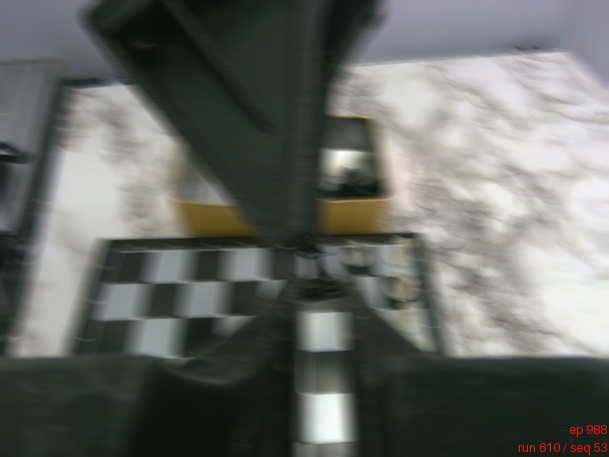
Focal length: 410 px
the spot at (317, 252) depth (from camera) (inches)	6
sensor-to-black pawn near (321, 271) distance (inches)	6
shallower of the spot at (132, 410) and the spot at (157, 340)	spot at (132, 410)
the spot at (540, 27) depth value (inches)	25
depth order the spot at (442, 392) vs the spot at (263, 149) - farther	spot at (263, 149)
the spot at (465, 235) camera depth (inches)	15
